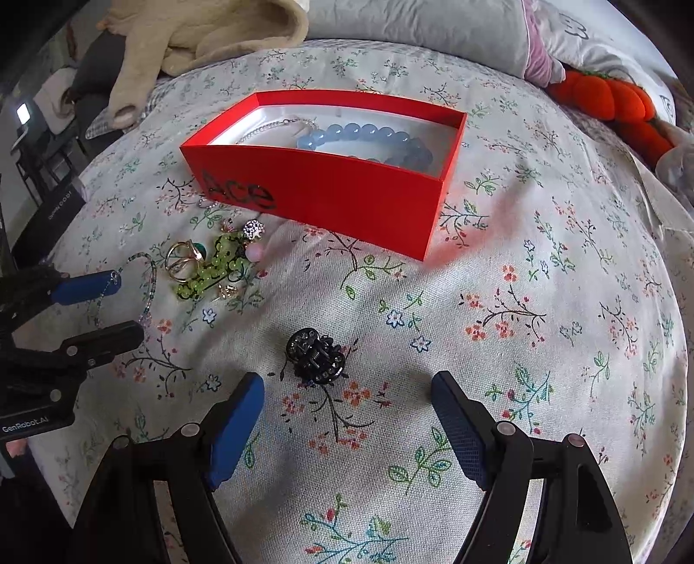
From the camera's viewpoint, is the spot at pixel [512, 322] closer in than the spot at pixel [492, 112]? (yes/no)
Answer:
Yes.
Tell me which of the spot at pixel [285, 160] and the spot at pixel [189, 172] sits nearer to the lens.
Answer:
The spot at pixel [285, 160].
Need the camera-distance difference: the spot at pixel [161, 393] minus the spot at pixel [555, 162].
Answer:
-4.4 inches.
